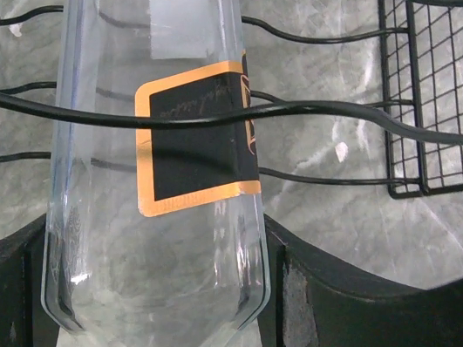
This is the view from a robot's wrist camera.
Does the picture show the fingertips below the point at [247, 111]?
yes
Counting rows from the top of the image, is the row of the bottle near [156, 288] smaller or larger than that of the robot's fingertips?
larger
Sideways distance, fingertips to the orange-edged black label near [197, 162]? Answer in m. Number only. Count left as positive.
-0.011
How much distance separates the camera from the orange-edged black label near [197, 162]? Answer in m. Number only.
0.105
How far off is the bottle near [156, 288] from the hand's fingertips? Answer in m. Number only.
0.050
